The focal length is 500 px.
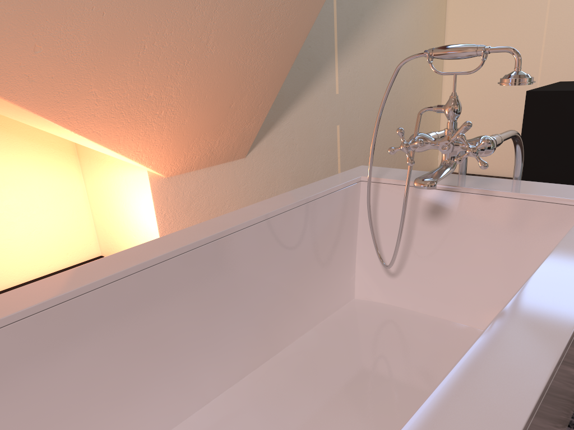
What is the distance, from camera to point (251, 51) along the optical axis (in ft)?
6.22

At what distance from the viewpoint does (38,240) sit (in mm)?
2338

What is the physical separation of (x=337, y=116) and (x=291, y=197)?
74.1 inches

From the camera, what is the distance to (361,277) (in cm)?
157

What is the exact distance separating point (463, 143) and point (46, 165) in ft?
6.33

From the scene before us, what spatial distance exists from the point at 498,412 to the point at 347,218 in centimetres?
103

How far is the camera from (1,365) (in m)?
0.78

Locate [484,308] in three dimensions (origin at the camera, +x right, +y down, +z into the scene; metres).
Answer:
(0.53, 0.20, 1.34)

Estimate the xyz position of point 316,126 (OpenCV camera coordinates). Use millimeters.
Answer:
(178, -644, 2941)

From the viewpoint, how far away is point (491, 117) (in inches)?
159

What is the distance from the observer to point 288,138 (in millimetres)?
2760

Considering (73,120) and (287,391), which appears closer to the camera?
(287,391)

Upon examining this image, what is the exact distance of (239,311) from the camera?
1196 millimetres

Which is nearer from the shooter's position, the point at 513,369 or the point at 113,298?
the point at 513,369

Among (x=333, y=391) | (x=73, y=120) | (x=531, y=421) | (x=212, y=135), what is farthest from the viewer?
(x=212, y=135)

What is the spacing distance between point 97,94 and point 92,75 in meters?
0.08

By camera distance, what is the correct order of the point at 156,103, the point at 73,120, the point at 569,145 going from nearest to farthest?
the point at 73,120, the point at 156,103, the point at 569,145

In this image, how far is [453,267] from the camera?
139 centimetres

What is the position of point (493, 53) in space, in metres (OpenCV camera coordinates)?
(1.61, -1.42, 3.88)

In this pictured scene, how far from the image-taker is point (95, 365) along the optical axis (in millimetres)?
914

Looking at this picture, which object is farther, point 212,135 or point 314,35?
point 314,35

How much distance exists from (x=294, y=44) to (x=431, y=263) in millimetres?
1134

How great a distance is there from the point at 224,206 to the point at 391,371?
4.83 feet
